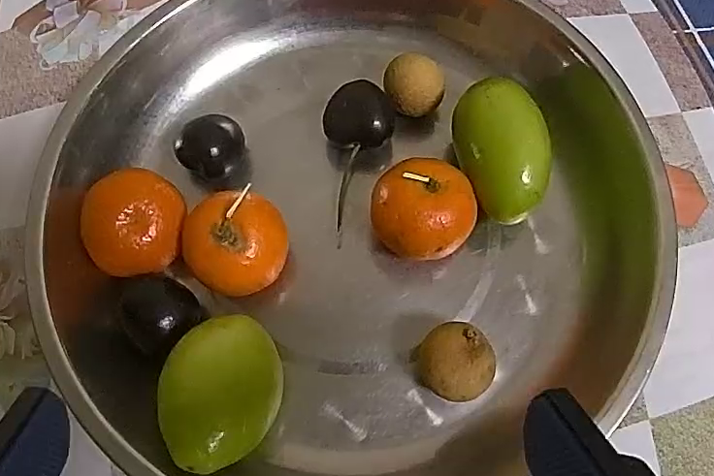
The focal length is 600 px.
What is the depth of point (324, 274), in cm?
21.7
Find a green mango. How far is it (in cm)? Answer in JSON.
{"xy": [502, 143], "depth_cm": 19.4}
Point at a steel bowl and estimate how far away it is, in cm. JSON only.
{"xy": [368, 462], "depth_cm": 18.9}
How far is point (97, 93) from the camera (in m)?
0.224
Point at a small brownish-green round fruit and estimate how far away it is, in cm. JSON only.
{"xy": [453, 362], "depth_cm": 18.3}
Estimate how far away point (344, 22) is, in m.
0.251
